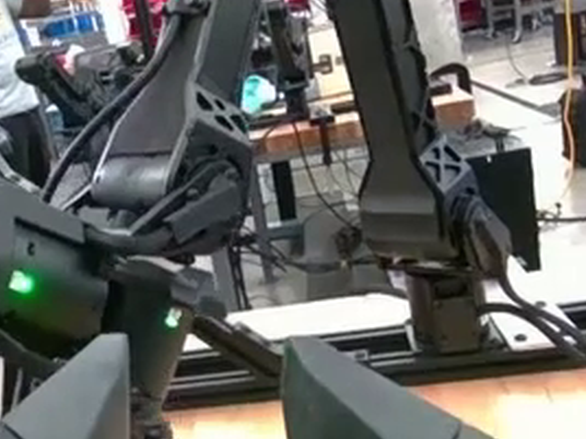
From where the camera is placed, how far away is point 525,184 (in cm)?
241.1

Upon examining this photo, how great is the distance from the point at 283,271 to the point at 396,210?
87.88 inches

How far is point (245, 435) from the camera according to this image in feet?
1.80

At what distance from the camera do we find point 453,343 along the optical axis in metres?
0.57

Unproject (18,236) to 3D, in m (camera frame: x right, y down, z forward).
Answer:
(-0.111, 0.007, 0.274)

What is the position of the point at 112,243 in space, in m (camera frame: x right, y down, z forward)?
(-0.077, 0.010, 0.297)

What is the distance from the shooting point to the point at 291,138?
6.037 ft

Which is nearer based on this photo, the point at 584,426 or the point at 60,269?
the point at 60,269

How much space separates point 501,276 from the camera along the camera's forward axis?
1.818ft

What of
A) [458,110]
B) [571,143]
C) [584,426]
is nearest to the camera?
[584,426]

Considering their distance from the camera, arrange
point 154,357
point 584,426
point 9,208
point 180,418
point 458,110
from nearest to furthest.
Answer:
1. point 9,208
2. point 154,357
3. point 584,426
4. point 180,418
5. point 458,110

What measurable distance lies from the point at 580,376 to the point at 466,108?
4.394ft

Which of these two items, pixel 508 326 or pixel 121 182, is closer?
pixel 121 182

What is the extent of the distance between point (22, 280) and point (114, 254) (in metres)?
0.05

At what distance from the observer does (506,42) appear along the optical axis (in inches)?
227.19

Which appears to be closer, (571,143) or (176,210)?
(176,210)

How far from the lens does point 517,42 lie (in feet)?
18.67

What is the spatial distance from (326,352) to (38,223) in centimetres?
21.4

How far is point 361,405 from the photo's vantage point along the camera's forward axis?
0.269ft

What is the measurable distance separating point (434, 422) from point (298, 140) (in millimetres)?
1774

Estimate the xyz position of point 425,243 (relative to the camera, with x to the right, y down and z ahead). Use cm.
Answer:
(8.9, 1.7, 52.6)

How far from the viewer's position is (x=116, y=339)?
98 millimetres

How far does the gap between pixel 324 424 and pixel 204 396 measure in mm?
535
